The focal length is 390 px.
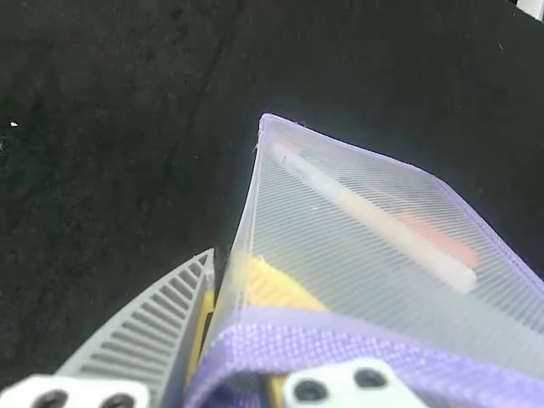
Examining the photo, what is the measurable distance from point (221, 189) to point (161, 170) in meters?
0.04

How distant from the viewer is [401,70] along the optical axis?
0.27 meters

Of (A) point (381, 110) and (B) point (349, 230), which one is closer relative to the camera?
(B) point (349, 230)

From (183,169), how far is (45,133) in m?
0.08

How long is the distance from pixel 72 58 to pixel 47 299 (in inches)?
5.66

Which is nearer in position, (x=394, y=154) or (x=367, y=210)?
(x=367, y=210)

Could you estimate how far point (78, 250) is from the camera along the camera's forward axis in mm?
228

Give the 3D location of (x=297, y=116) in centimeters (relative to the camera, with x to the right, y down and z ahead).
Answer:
(2.3, -5.4, 25.3)

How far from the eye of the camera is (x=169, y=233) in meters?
0.24

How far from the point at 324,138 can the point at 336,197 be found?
6.2cm

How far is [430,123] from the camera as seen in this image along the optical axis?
0.27 meters

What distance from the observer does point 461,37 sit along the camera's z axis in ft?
0.90

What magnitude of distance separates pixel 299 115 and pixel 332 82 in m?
0.03

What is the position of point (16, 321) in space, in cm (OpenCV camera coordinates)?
(-14.1, 7.0, 22.2)

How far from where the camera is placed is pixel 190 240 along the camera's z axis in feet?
0.78

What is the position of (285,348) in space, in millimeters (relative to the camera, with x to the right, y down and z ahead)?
(5, 32, 83)

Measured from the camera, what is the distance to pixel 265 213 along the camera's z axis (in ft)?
0.61

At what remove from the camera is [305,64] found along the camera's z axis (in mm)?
256

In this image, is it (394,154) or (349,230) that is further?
(394,154)

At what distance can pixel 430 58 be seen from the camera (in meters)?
0.27

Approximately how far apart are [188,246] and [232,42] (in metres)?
0.13
